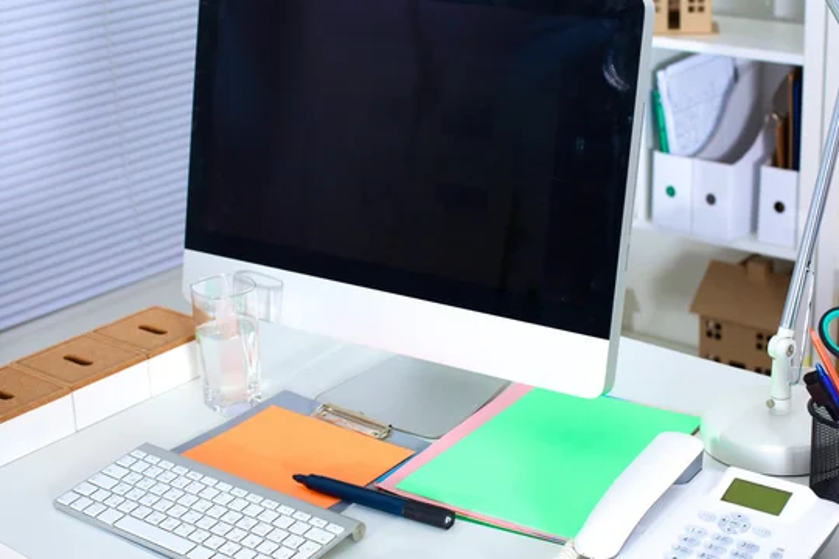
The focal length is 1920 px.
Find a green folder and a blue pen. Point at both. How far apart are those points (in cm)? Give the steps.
Green folder: pixel (543, 460), depth: about 174.3 cm
Blue pen: pixel (379, 500), depth: about 167.5 cm
Offset in the image plane: about 14.8 cm
Depth offset = 174.3 - 167.5 = 6.8 cm
Total distance = sqrt(offset in the image plane^2 + depth offset^2) = sqrt(14.8^2 + 6.8^2) = 16.3 cm
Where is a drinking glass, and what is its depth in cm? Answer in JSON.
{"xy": [227, 342], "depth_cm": 186.4}
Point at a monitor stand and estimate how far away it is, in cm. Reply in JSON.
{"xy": [415, 395], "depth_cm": 188.5}
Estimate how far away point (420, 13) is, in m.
1.727
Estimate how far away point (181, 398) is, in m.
1.904
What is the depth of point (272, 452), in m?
1.786
